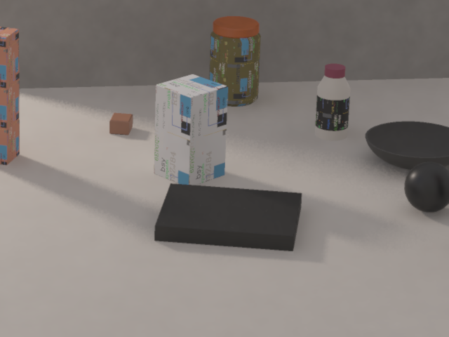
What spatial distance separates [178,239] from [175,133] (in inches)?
8.51

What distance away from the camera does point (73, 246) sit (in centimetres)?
227.4

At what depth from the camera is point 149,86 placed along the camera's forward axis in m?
2.851

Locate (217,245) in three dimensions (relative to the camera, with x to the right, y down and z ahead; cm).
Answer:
(-0.8, 9.6, 228.9)

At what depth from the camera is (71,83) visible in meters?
2.888

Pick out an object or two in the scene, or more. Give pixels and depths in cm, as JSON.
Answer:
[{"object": "jar", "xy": [236, 58], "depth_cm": 274.3}, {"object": "box", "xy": [190, 130], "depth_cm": 243.6}]

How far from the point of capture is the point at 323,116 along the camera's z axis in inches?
104.14

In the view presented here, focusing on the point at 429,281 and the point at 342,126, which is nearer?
the point at 429,281

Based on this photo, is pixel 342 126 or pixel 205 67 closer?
pixel 342 126

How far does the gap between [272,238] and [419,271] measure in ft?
0.615

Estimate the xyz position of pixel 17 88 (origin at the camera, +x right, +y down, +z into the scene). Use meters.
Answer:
(-0.285, -0.110, 2.516)

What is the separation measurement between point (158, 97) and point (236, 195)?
18.3 cm

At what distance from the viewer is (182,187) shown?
2407 millimetres

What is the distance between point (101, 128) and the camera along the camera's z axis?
266.7 cm

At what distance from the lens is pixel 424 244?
91.17 inches

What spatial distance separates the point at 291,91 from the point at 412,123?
275mm

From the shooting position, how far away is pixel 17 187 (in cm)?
244.5

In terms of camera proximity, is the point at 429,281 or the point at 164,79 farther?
the point at 164,79
